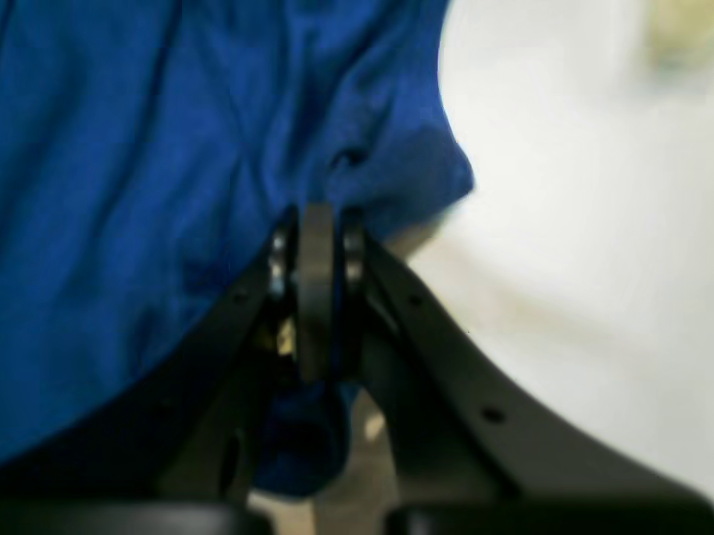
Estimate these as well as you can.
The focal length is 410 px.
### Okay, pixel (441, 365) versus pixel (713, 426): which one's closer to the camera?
pixel (441, 365)

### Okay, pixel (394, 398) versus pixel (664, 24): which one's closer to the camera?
pixel (394, 398)

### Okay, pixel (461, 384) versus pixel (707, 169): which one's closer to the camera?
pixel (461, 384)

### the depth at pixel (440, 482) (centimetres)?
6.5

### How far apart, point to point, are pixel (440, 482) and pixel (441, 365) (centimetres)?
1.8

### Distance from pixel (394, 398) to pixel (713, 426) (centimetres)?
19.7

